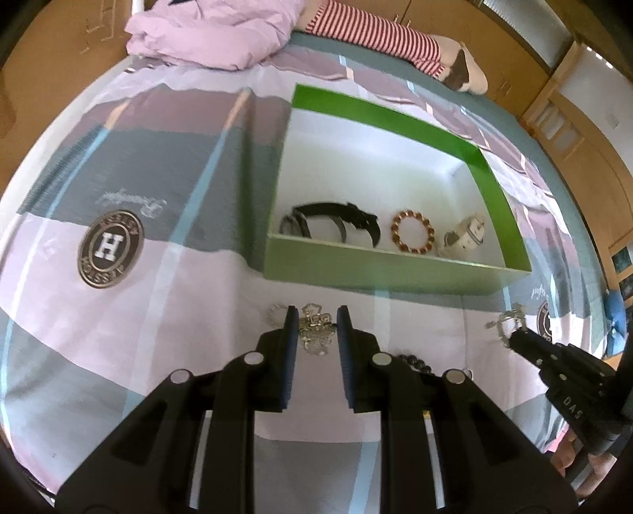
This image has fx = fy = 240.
Prompt: Can you tell how far the bedsheet at <118, 316> is from the camera in mm? Answer in JSON.
Response: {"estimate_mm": 148}

Prompt: Depth reading at the green box at <379, 269> in mm? Answer in JSON.
Response: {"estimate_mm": 175}

Prompt: What is the true 3D distance from the black watch at <336, 221> to the bedsheet at <118, 316> in mm? Answer in JSON.
Response: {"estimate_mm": 223}

Prompt: What's the depth to the black watch at <336, 221> in mm? Answer in JSON.
Response: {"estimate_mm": 238}

Prompt: Camera distance of the white watch at <465, 235> in mm? Answer in JSON.
Response: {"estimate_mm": 211}

Prompt: So how far away from us is the point at <159, 291> in this picture in mm? Answer in JSON.
Response: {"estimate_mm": 169}

